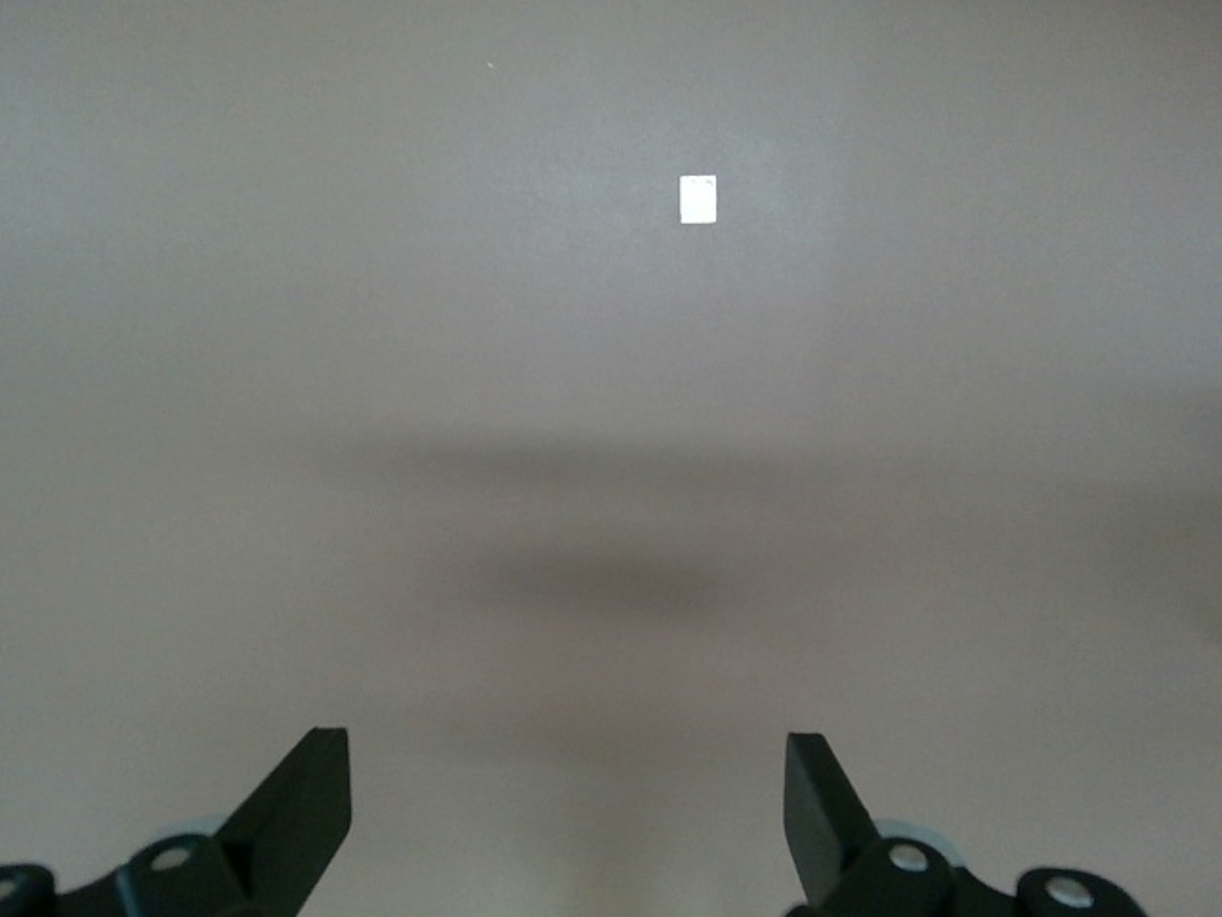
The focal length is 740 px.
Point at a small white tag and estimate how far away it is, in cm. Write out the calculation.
Location: (697, 199)
Endpoints: (697, 176), (697, 224)
Apparent span = 224 - 176 = 48 px
True span ~ 3.1 cm
Depth = focal length * true span / apparent span = 740 * 3.1 / 48 = 47.8 cm
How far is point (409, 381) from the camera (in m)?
0.53
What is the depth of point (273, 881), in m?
0.12
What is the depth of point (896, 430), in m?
0.53
